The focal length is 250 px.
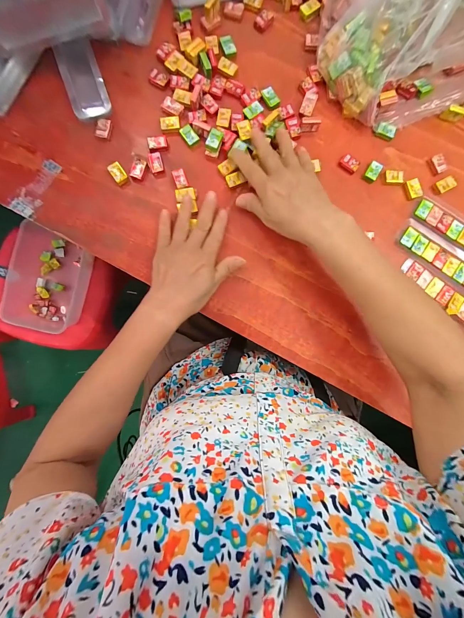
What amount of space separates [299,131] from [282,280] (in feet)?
0.67

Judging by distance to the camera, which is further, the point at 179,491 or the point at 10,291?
the point at 10,291

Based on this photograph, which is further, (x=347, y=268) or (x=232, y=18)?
(x=232, y=18)

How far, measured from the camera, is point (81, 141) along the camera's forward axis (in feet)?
1.10

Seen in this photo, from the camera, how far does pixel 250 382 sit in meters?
0.32

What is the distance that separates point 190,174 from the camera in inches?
13.54

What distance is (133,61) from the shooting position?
0.34m

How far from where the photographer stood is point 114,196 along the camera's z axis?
13.56 inches

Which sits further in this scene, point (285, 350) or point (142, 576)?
point (285, 350)

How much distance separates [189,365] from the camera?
0.41m

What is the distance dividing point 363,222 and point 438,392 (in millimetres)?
229

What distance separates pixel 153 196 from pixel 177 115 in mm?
110

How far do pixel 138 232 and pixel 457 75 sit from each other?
0.49 meters

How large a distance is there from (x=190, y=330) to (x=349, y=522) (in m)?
0.33

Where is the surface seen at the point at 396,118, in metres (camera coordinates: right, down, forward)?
(0.222, -0.257, 0.343)

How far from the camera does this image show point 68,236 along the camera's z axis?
1.104 feet

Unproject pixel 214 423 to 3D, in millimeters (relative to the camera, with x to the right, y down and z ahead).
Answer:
(-17, 106, 235)

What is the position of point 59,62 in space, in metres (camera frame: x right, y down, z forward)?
(-0.218, -0.312, 0.320)

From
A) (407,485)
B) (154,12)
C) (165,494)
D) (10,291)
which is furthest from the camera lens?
(10,291)

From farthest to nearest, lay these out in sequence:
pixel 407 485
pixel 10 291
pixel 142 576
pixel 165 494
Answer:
pixel 10 291
pixel 407 485
pixel 165 494
pixel 142 576

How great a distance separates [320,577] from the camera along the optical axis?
0.14 meters

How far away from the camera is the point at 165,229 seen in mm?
328
